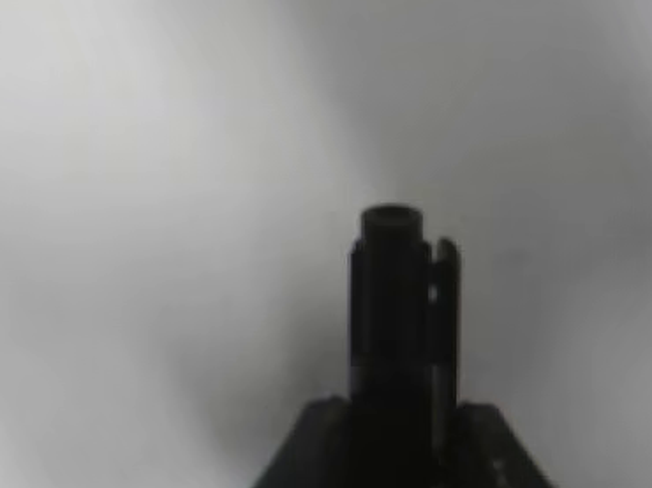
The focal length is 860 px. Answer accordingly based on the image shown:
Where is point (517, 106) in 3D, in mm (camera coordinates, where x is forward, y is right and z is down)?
(116, 26, -19)

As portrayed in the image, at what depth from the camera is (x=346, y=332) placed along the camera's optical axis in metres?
0.13

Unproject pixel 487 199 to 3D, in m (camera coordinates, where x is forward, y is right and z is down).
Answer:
(0.121, 0.023, -0.006)

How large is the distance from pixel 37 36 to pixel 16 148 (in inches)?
0.62

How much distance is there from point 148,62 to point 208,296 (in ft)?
0.11

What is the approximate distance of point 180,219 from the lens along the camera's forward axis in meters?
0.12

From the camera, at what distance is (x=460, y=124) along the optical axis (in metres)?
0.12

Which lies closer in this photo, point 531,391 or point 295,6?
point 295,6

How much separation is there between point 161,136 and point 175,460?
0.05 meters

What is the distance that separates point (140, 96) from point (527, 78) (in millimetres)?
52

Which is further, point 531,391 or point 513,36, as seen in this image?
point 531,391

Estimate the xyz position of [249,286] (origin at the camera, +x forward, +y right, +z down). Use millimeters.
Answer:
(127, -11, 6)

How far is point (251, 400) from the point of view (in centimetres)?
13.4

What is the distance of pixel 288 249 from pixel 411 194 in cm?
1.9

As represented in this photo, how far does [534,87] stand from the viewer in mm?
115

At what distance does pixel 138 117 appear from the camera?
0.389 ft

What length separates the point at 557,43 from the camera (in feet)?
0.37

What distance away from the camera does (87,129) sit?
0.12 meters

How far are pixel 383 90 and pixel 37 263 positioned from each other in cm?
5.5

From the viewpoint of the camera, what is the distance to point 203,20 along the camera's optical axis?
113 millimetres
